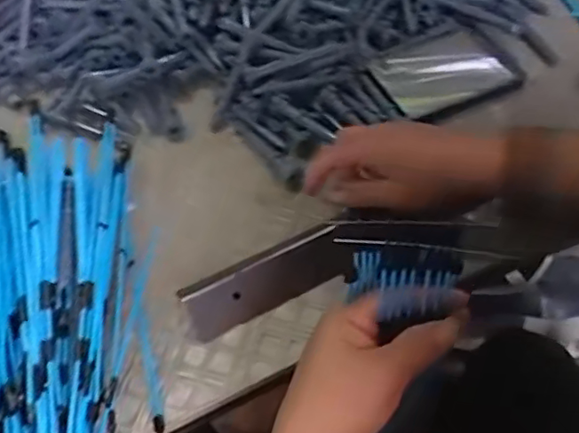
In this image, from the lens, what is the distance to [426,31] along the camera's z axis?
0.597 metres

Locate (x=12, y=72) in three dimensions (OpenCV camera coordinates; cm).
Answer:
(-27.4, -14.3, 59.3)

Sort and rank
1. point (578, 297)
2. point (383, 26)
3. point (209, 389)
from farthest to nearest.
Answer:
point (578, 297) → point (383, 26) → point (209, 389)

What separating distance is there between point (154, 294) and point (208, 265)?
4.7 centimetres

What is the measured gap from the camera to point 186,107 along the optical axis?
0.583 m

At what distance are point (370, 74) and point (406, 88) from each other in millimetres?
36

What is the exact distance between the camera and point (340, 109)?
1.746 feet

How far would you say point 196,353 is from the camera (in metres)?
0.426

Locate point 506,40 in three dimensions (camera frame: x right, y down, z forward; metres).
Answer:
(0.214, -0.174, 0.590)

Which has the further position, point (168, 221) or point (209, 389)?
point (168, 221)

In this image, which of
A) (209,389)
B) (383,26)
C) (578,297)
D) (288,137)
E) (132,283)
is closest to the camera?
(209,389)

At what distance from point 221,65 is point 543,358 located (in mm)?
458

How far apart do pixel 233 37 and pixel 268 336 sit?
0.297 meters

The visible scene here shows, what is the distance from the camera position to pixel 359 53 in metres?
0.574

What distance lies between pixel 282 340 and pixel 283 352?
0.010m

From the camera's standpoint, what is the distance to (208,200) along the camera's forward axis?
0.514 metres

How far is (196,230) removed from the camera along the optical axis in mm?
495

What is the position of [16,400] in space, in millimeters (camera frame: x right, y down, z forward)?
(-163, 110, 357)

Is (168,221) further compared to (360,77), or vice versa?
(360,77)

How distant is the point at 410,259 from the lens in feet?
1.480

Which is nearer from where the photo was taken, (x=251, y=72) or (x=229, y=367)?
(x=229, y=367)

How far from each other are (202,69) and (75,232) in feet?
0.766

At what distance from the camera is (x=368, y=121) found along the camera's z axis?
53.5 centimetres
